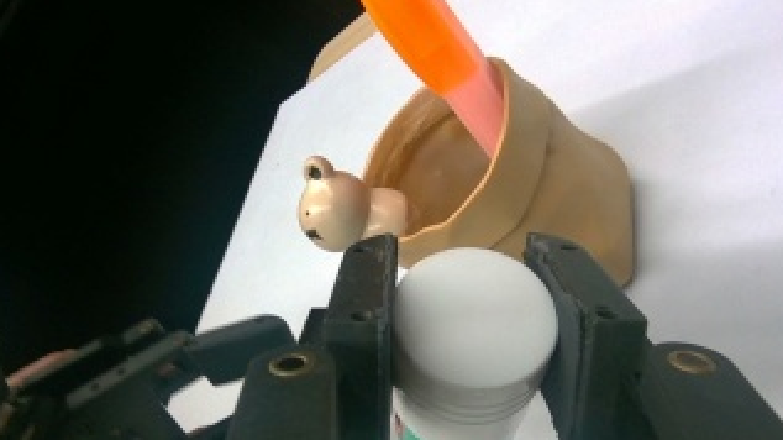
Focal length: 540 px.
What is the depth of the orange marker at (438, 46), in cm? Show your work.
Physical size ≈ 1.8 cm
Opposite edges: (411, 66), (464, 28)
Size in the image = sqrt((464 - 411)^2 + (66 - 28)^2) = 65 px
Distance = focal length * physical size / size in the image = 540 * 1.8 / 65 = 15.0 cm
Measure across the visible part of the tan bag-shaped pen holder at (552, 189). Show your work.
Physical size ≈ 9.6 cm
Opposite edges: (368, 156), (629, 177)
Size in the image = sqrt((629 - 368)^2 + (177 - 156)^2) = 262 px
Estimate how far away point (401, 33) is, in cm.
14.0
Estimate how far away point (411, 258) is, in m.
0.174
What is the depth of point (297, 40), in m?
1.367
